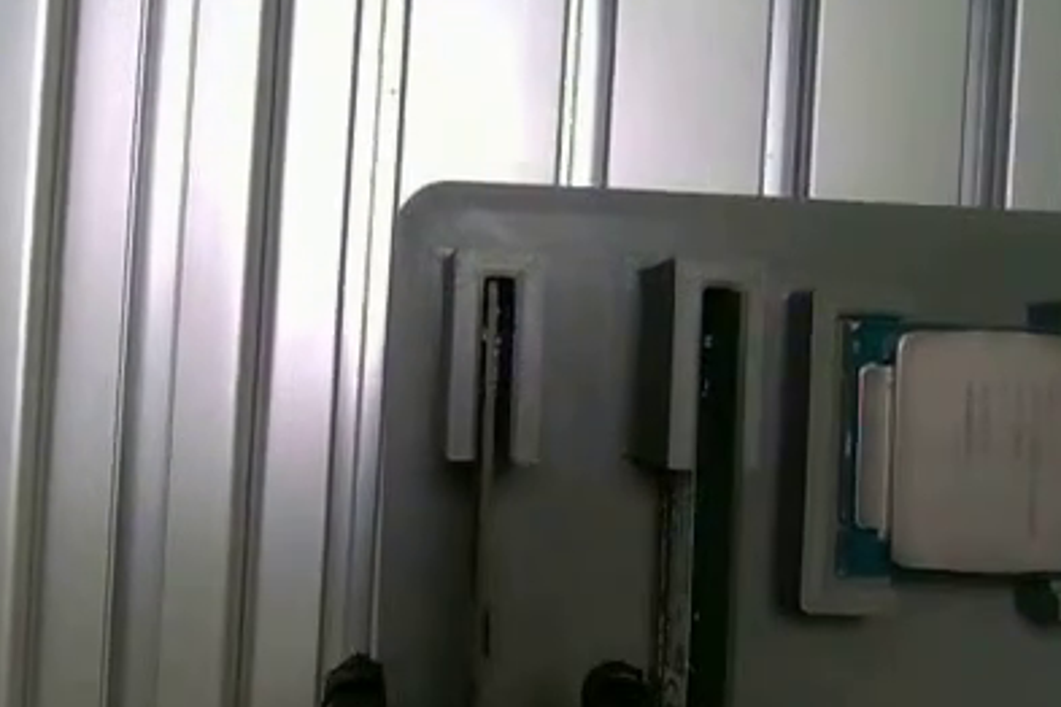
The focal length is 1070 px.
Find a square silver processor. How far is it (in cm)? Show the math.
Location: (997, 411)
Opposite edges: (998, 333), (998, 573)
Size in pixels = 573 − 333 = 240 px
Physical size ≈ 4.2 cm
Distance from the camera = focal length × physical size ÷ size in pixels = 1070 × 4.2 ÷ 240 = 18.7 cm
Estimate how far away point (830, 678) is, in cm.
19.6
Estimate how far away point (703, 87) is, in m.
0.203
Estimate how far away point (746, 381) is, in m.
0.168
